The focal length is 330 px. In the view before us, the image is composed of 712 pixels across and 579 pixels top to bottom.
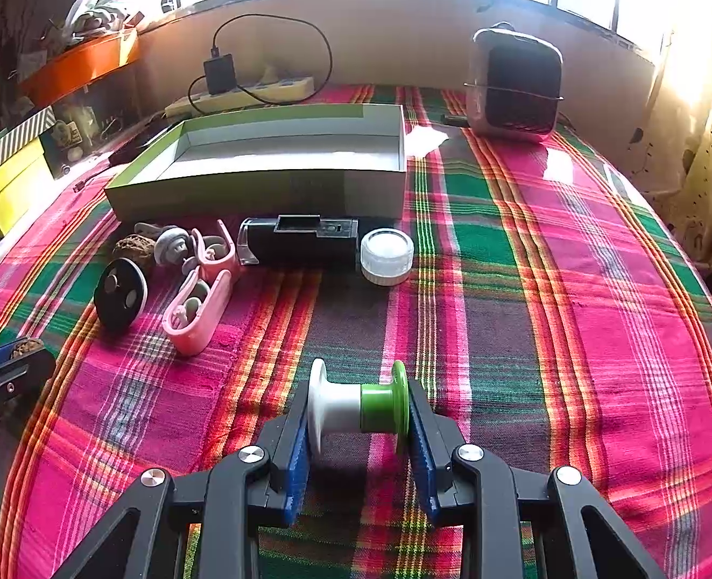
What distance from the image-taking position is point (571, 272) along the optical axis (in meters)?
0.179

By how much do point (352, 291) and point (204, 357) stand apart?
8.2 centimetres

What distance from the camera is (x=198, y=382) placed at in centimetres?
13.5

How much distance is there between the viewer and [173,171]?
28.4cm

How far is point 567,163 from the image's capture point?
30.3 centimetres

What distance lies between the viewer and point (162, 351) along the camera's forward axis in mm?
146

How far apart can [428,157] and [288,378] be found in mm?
238

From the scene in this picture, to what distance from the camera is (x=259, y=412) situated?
126 millimetres

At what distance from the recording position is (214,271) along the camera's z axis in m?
0.163

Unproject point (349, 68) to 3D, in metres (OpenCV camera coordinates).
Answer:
(-0.012, -0.397, 0.499)

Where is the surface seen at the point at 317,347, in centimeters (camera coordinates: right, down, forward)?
(-1.7, 2.6, 14.8)

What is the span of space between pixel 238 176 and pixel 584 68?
0.638 m

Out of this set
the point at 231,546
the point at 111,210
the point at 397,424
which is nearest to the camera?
the point at 231,546

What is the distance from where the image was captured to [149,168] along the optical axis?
263mm

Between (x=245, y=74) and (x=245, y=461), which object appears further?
(x=245, y=74)

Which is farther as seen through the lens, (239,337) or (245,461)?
(239,337)

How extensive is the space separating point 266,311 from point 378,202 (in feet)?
0.316

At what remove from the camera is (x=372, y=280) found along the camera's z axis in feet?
0.567

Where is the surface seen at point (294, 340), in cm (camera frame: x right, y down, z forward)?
(-2.9, 2.3, 15.1)

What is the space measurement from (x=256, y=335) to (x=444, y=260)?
110mm

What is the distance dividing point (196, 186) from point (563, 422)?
0.837 feet

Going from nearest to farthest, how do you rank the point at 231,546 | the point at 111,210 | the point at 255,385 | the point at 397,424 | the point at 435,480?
the point at 231,546
the point at 435,480
the point at 397,424
the point at 255,385
the point at 111,210

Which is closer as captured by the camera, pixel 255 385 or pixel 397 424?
pixel 397 424
